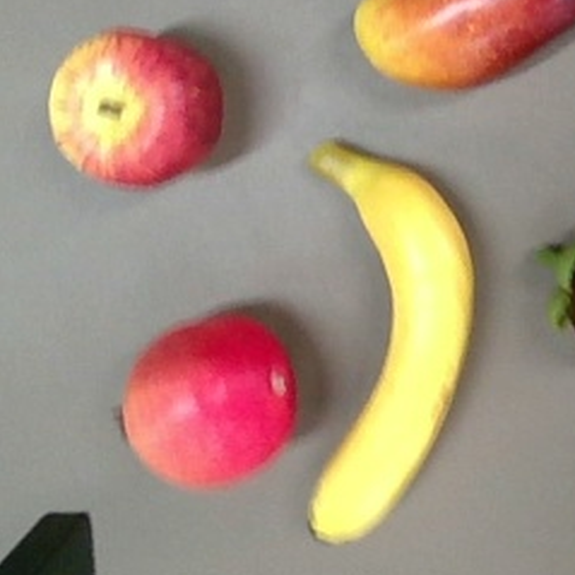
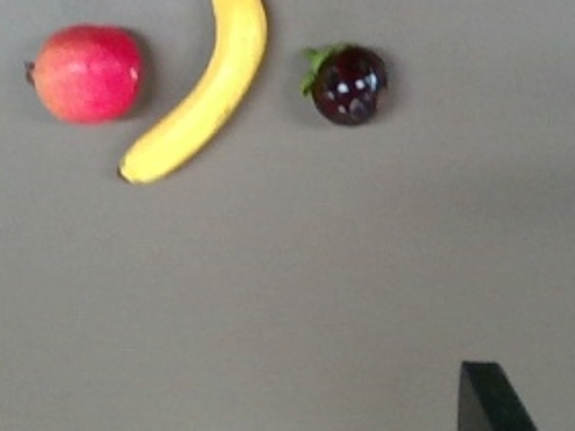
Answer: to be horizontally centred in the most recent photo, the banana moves right.
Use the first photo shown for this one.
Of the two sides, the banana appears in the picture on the right.
